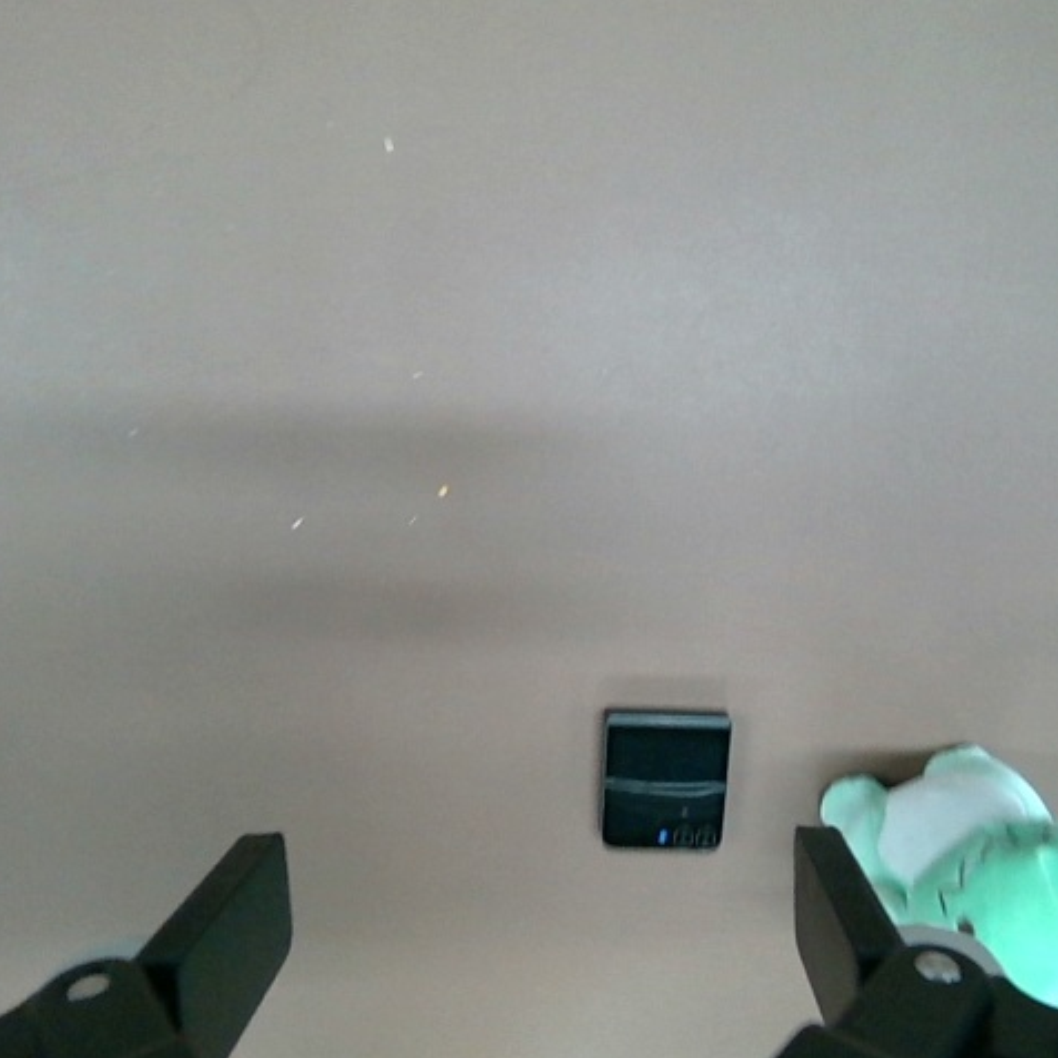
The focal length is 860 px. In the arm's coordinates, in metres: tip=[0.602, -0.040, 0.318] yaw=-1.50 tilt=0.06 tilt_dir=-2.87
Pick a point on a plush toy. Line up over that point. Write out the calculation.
Plush toy: pixel (965, 856)
Spot straight below the gripper: (566, 544)
Gap right in the image ≈ 0.174 m
Gap up in the image ≈ -0.118 m
Image right, in the arm's axes = (cos(yaw), sin(yaw)) = (cos(-1.50), sin(-1.50)) = (0.071, -0.997)
Image up, in the arm's axes = (-sin(yaw), cos(yaw)) = (0.997, 0.071)
Move = gap right × image right + gap up × image up = 0.174 × (0.071, -0.997) + (-0.118) × (0.997, 0.071) = (-0.105, -0.182) m
New position = tip + move = (0.602, -0.040) + (-0.105, -0.182) = (0.497, -0.222) m
Distance to move = √((-0.105)² + (-0.182)²) = 0.210 m
Already lined up (within 0.02 m)? 0.210 ≥ 0.02, so no
